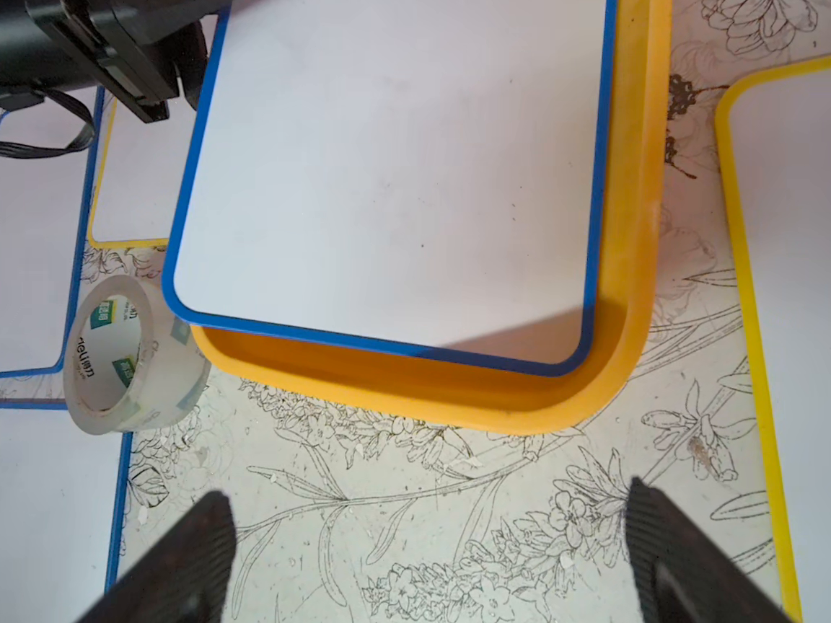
Which of these is nearer to the robot's fingertips: the tape roll at (x=154, y=398) or the whiteboard at (x=389, y=211)? Answer: The whiteboard
